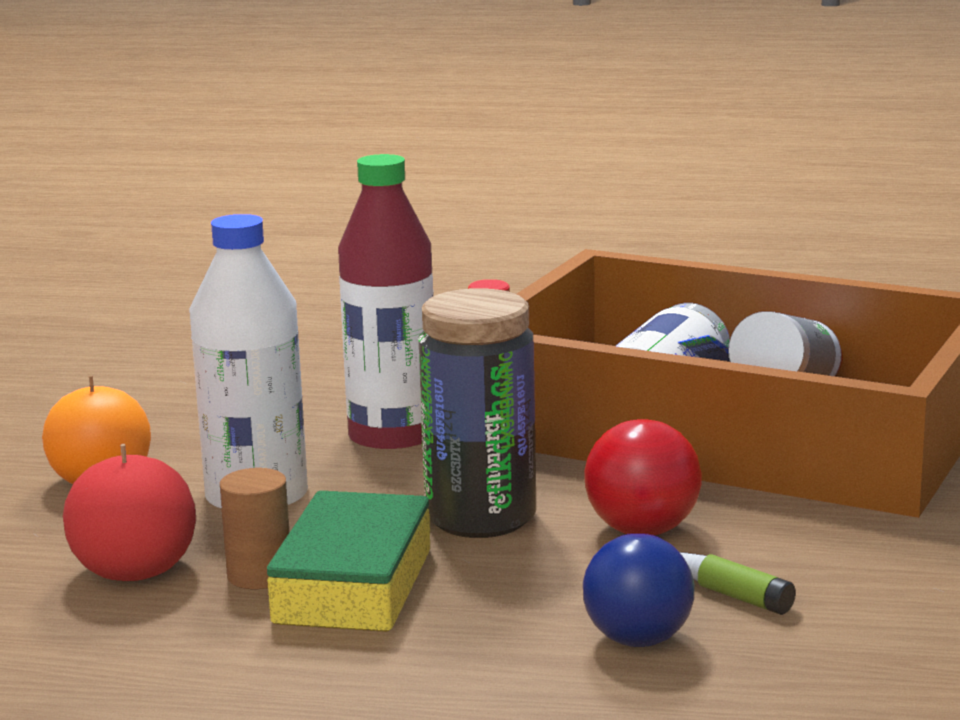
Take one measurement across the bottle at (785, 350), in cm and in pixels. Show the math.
Real span ~ 3.3 cm
Edge pixels: (783, 369), (791, 316)
Span in pixels = sqrt((791 - 783)**2 + (369 - 316)**2) = 54 px
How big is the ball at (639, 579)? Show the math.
Real span ~ 5.5 cm
Edge pixels: (639, 534), (639, 646)
Span in pixels = 646 - 534 = 112 px
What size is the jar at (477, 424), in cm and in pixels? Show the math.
Real span ~ 14.2 cm
Edge pixels: (474, 289), (480, 537)
Span in pixels = sqrt((480 - 474)**2 + (537 - 289)**2) = 248 px
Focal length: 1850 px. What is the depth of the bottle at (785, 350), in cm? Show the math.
Depth = focal length * real span / span in pixels = 1850 * 3.3 / 54 = 113.1 cm
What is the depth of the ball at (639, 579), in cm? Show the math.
Depth = focal length * real span / span in pixels = 1850 * 5.5 / 112 = 90.8 cm
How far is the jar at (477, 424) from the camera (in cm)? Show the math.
Depth = focal length * real span / span in pixels = 1850 * 14.2 / 248 = 105.9 cm
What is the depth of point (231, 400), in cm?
108.4
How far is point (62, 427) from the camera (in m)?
1.12
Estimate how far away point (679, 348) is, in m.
1.19
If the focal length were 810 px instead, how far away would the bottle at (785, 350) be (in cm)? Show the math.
Depth = focal length * real span / span in pixels = 810 * 3.3 / 54 = 49.5 cm
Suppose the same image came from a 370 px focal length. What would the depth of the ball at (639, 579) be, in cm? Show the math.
Depth = focal length * real span / span in pixels = 370 * 5.5 / 112 = 18.2 cm
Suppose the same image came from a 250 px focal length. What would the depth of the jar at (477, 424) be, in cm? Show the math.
Depth = focal length * real span / span in pixels = 250 * 14.2 / 248 = 14.3 cm
